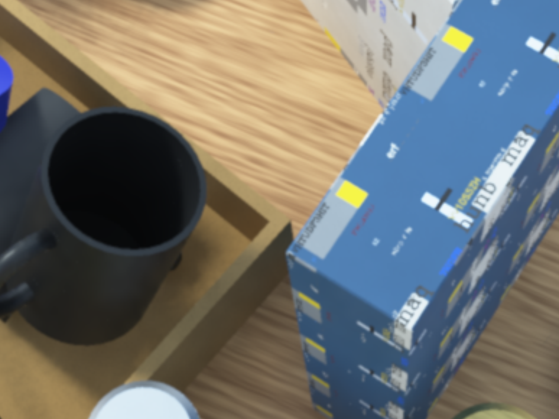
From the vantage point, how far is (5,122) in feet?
2.554

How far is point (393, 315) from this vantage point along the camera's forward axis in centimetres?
52.6

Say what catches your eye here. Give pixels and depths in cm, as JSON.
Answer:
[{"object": "mug", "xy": [114, 204], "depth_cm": 76.0}]

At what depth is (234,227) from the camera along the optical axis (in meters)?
0.828

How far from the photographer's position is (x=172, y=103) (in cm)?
86.2

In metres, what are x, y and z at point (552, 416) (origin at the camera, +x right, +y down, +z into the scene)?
(0.142, 0.108, 0.792)

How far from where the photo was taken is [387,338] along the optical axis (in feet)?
1.825

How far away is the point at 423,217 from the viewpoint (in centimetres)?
53.7

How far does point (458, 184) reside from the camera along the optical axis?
0.540 meters

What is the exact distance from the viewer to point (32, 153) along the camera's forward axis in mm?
767
